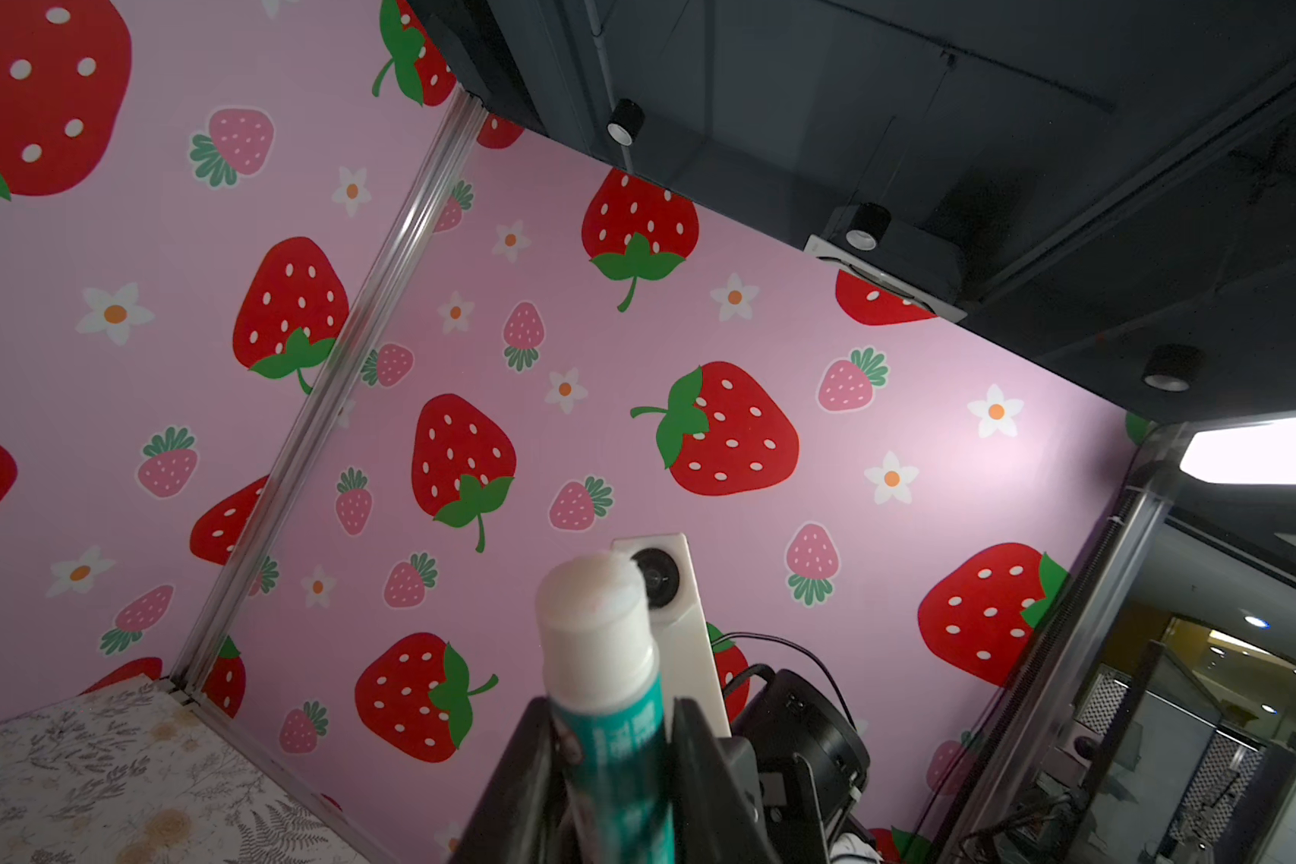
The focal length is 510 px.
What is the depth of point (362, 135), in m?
0.671
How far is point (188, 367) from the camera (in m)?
0.602
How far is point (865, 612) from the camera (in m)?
0.621
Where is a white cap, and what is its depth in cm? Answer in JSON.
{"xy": [592, 612], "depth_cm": 7.0}
